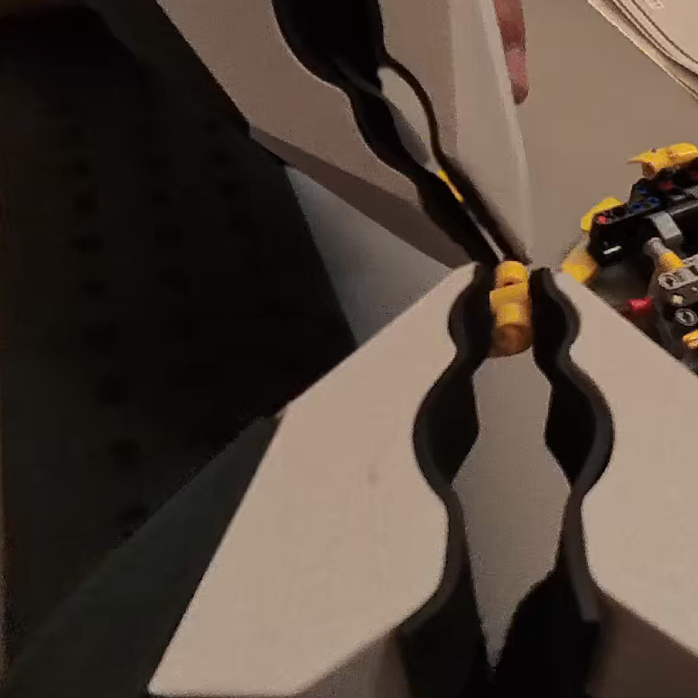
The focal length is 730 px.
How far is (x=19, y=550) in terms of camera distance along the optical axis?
0.199 metres

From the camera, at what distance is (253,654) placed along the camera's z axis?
2.77 inches

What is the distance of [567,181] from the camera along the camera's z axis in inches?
12.06

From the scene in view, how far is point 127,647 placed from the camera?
74 mm

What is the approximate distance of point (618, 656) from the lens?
2.53 inches

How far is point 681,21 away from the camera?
0.381m
